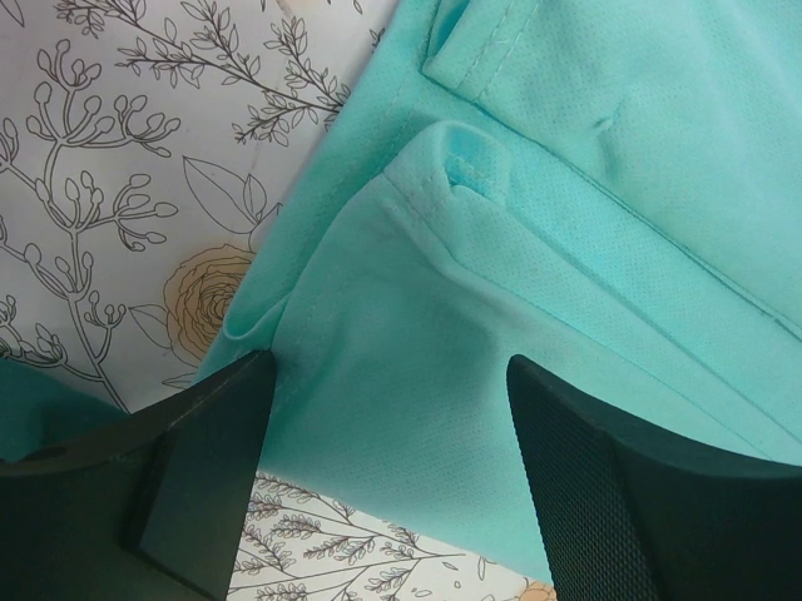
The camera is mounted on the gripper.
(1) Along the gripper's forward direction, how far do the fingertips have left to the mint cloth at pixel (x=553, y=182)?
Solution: Around 46 millimetres forward.
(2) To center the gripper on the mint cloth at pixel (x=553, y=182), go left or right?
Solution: Easy: right.
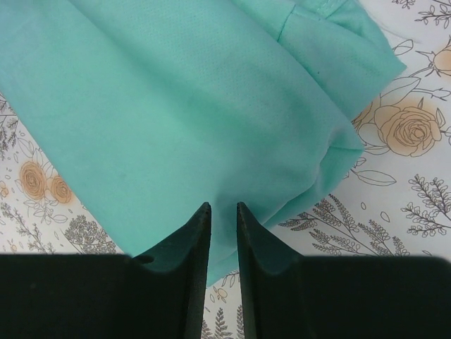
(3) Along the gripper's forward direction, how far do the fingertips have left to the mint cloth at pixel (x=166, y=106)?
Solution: Around 59 millimetres forward.
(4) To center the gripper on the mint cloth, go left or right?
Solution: Easy: left.
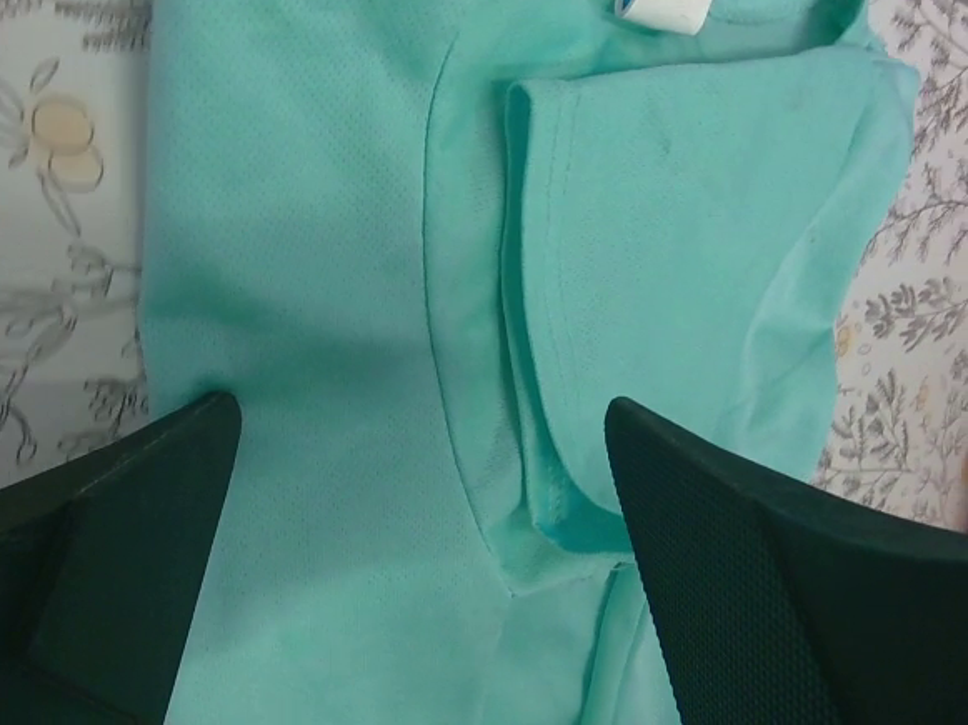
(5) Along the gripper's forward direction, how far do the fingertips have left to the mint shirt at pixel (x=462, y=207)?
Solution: Around 51 millimetres forward.
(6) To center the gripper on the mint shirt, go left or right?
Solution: Easy: right.
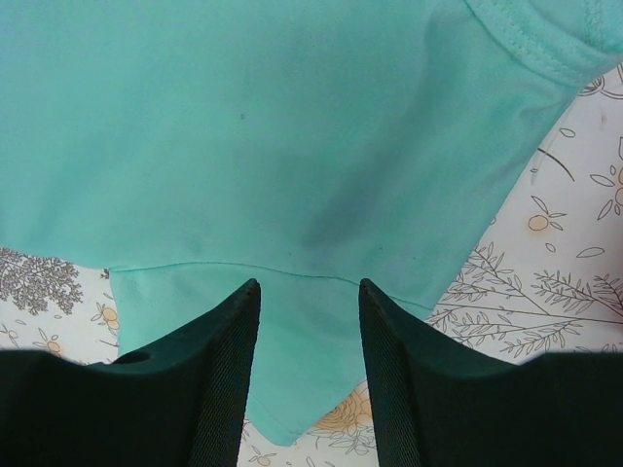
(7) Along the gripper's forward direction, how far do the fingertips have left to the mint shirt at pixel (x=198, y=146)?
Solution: Around 79 millimetres forward.
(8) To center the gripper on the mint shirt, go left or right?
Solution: Easy: left.
